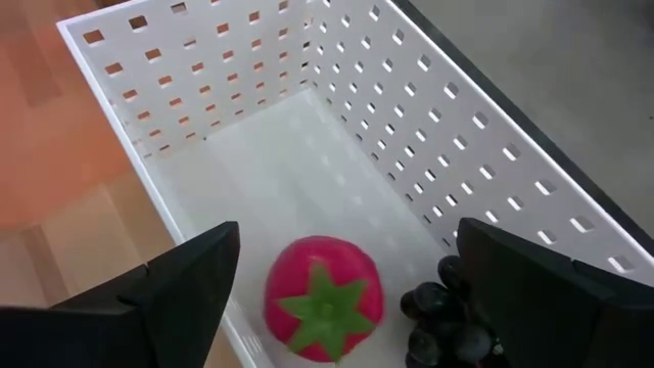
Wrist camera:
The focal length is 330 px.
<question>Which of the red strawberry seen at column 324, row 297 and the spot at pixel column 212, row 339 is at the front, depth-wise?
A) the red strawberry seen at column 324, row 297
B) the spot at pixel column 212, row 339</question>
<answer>B</answer>
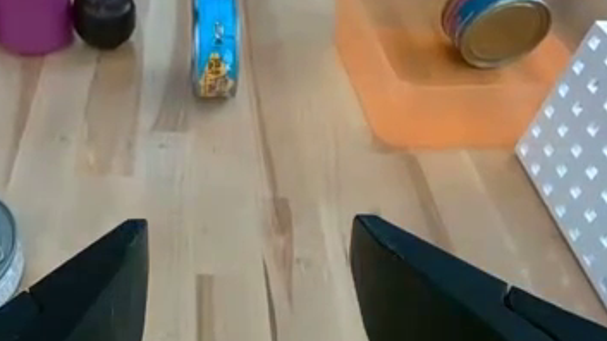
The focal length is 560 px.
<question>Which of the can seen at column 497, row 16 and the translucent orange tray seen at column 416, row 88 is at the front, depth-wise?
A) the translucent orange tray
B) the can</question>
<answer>A</answer>
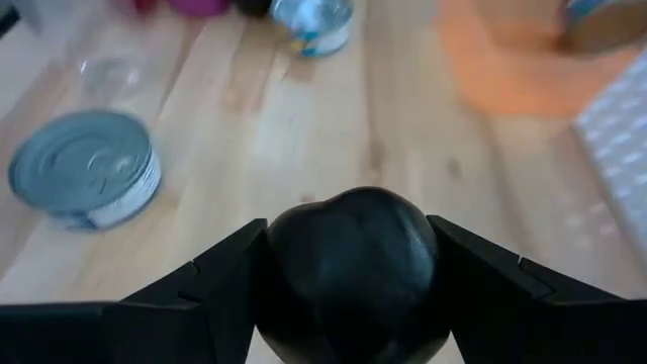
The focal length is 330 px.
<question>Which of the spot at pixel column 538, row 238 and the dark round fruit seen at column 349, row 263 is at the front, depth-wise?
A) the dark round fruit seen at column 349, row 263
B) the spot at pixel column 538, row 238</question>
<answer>A</answer>
